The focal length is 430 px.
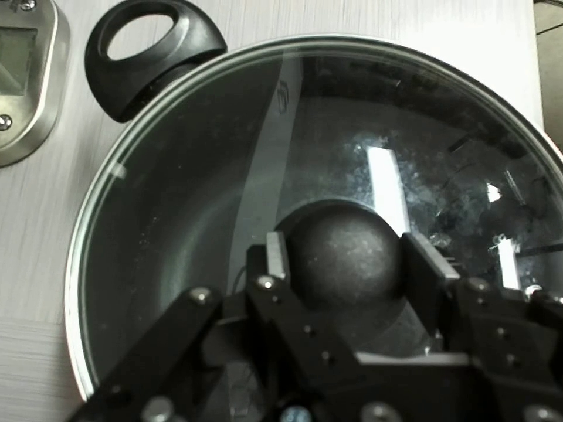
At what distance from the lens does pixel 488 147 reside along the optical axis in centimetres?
23.5

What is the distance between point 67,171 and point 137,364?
0.302 metres

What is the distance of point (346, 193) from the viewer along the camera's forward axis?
9.10 inches

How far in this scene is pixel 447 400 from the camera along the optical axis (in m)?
0.088

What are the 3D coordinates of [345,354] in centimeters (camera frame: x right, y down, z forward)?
(1.3, 3.0, 9.1)

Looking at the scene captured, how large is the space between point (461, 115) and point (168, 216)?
0.557 ft

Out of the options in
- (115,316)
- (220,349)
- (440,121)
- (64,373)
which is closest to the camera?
(220,349)

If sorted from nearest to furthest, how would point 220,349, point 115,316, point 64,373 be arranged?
point 220,349 < point 115,316 < point 64,373

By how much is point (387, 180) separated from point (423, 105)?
0.156 ft

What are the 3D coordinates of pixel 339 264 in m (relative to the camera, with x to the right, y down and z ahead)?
(0.022, 0.020, 0.162)

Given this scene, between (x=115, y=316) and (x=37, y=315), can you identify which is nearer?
(x=115, y=316)

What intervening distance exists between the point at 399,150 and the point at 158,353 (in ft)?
0.598

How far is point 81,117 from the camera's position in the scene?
0.360m

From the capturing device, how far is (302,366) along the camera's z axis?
8.7cm

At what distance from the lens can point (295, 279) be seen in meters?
0.163

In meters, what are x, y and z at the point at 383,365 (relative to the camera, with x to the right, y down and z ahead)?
(0.023, 0.035, 0.099)

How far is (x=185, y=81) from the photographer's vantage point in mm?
230

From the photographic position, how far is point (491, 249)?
22.6cm

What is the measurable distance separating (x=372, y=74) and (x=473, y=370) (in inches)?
7.18

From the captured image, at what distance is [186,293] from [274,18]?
33.0cm

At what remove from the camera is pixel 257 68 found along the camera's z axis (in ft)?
0.787

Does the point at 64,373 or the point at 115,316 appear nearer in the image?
the point at 115,316

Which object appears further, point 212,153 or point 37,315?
point 37,315
